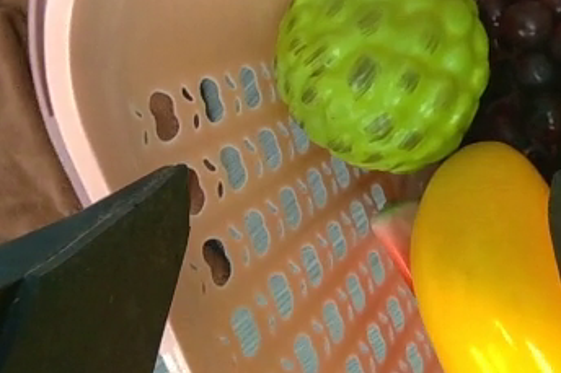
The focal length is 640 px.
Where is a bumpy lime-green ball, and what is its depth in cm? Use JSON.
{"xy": [382, 59], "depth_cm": 19.5}
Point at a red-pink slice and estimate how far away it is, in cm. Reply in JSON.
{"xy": [393, 227], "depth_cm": 24.0}
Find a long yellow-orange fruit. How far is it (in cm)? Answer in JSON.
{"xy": [507, 308], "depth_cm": 18.8}
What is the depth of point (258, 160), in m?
0.211
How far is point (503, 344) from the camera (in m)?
0.188
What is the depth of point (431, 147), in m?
0.209
